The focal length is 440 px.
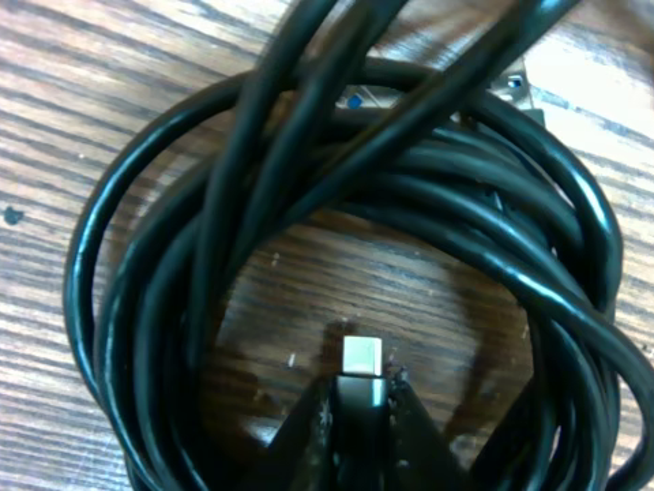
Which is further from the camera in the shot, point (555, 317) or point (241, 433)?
point (241, 433)

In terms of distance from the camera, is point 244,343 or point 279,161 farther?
point 244,343

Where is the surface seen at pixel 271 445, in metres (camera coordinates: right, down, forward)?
(-0.008, 0.030, 0.066)

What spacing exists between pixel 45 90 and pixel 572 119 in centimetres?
10.7

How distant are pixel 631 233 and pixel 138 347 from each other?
0.351 ft

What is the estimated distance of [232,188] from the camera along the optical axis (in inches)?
3.04

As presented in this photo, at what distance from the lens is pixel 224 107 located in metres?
0.087

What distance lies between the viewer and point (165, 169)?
0.092 metres

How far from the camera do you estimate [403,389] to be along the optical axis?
8.5 centimetres

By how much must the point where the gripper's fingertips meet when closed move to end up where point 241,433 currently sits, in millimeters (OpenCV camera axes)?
(-27, 8, 7)

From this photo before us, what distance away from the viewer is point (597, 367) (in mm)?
81

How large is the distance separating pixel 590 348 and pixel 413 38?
2.73 inches

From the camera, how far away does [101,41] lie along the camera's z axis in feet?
0.290

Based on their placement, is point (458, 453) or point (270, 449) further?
point (458, 453)

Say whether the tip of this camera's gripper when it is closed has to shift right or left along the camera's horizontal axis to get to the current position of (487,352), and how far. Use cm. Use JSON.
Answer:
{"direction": "right", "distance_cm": 2.9}

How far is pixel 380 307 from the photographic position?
97 mm

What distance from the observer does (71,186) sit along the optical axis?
9.3 cm

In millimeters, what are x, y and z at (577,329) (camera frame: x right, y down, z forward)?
(44, 15, 74)

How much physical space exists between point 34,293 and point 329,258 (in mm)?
61

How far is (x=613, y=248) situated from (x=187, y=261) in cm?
7.9

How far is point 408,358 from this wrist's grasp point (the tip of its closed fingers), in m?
0.014

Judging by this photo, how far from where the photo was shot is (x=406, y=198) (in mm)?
80

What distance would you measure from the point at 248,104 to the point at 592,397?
0.083 m

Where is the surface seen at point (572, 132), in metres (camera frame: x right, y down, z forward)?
(0.053, -0.024, 0.091)
